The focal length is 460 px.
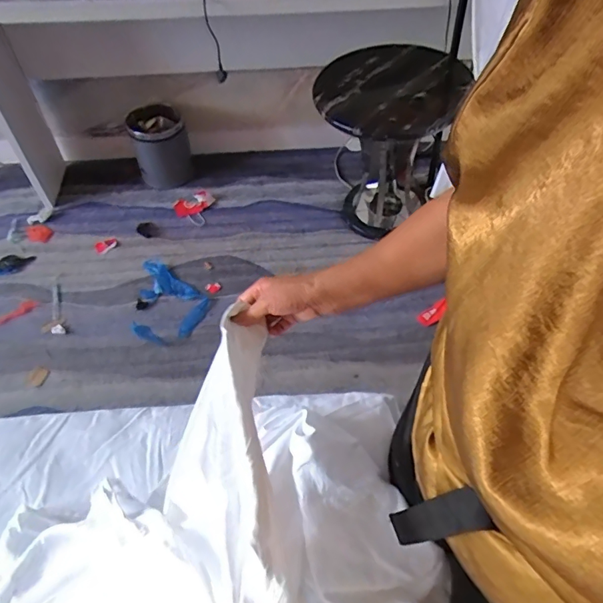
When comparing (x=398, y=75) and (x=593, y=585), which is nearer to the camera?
(x=593, y=585)

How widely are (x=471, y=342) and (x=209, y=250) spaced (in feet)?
5.183

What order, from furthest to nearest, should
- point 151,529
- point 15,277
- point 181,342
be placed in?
point 15,277, point 181,342, point 151,529

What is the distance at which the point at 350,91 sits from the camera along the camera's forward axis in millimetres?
1467

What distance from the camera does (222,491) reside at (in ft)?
1.554

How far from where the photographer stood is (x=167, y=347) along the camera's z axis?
1.465 m

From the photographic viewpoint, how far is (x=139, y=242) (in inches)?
69.07

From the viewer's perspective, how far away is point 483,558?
0.352m

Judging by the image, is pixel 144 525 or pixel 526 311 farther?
pixel 144 525

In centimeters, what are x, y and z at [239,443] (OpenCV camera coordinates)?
(-6.9, 15.8, 50.9)

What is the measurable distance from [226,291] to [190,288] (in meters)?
0.133

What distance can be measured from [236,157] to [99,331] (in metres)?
0.993

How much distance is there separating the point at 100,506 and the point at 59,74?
1626 millimetres

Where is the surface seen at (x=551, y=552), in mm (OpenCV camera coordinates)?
(116, 117, 214)

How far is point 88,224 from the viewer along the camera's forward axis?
182.1 cm

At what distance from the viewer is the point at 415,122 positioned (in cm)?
131.3

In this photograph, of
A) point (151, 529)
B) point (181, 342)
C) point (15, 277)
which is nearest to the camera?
point (151, 529)

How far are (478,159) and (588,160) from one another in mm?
57

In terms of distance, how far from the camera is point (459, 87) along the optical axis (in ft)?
4.896

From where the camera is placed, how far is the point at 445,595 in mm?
623

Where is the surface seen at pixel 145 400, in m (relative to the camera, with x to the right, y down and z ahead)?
(-0.452, 0.286, 1.327)

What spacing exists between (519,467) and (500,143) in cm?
16.8
